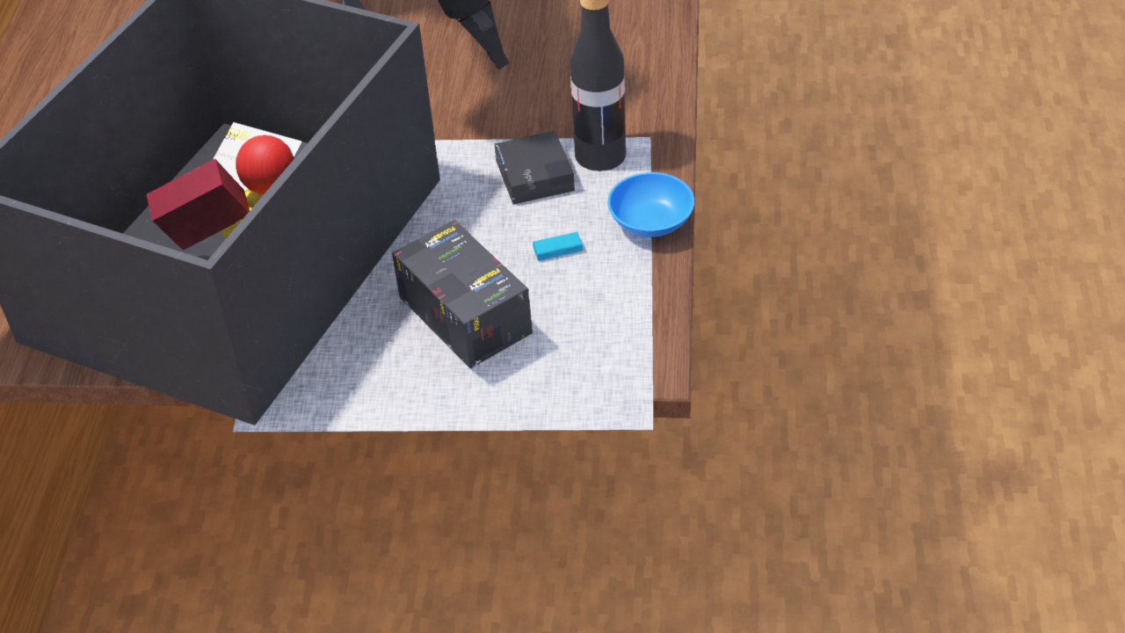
Question: What is the depth value of the spot at pixel [567, 462] in cm? Digits only.
Answer: 242

Question: Depth estimate for the spot at pixel [112, 75], please. In cm, please. Digits only.
Answer: 173

Question: Checking: how far is the box @ [463, 293] from my camera right now in cm? Digits only.
Answer: 164

Question: From where this photo was taken, how far away is the block @ [198, 204] in cm? Digits only.
Answer: 168

Question: Identify the one closer to the camera: the spot at pixel [431, 88] or the spot at pixel [926, 372].
Answer: spot at pixel [431, 88]

Question: Estimate depth: the spot at pixel [288, 75]. In cm, please. Digits only.
Answer: 184

